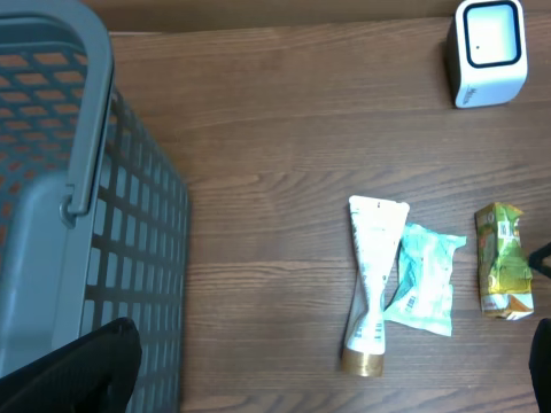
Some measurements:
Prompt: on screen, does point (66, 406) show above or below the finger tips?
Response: below

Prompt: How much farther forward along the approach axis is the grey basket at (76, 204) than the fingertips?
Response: 13.4 centimetres

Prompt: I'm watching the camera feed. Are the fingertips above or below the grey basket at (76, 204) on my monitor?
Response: below

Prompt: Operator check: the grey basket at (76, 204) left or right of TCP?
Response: left

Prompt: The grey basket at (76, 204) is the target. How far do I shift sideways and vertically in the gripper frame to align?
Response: 15.5 centimetres left, 2.6 centimetres down

